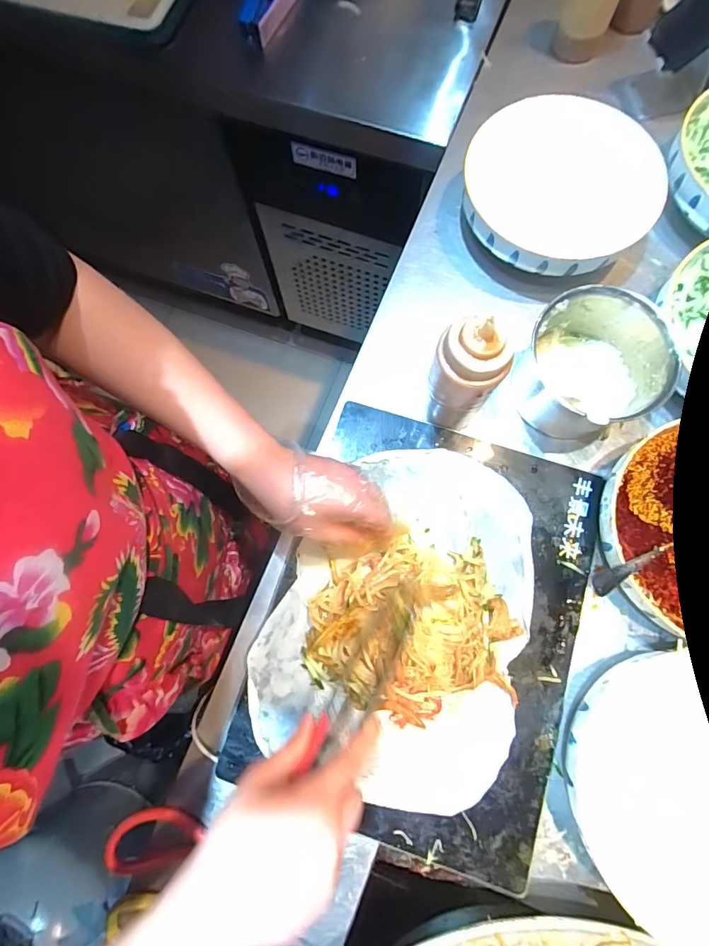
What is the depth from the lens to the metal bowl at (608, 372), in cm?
46.6
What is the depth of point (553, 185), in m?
0.50
